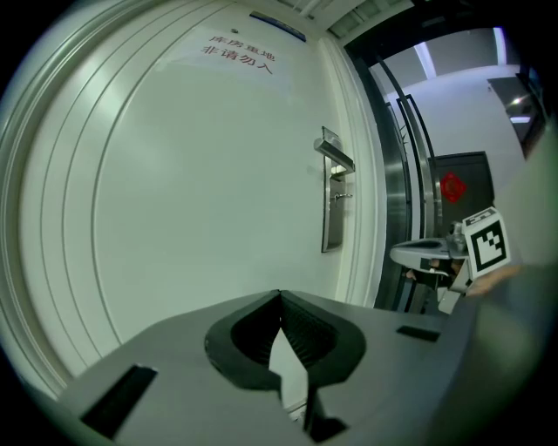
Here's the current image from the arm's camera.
Query: Tell me the distance between the plate at (331, 205) and the spot at (248, 191). (in m)
Result: Around 0.200 m, point to point.
Query: I'm trying to tell which is farther from the camera, the spot at (248, 191) or the spot at (312, 138).
Result: The spot at (312, 138) is further away.
Query: Let me know the depth of the plate at (331, 205). (in m)
Result: Its depth is about 0.304 m.
Query: Tell me the distance from the viewpoint to the spot at (301, 128). (in m)
Result: Roughly 0.270 m.
Query: Find the depth of the spot at (257, 178). (in m)
Result: The depth is 0.221 m.
Query: What is the range offset of the spot at (349, 226) behind the spot at (258, 142) (m)?
Result: Around 0.116 m deeper.
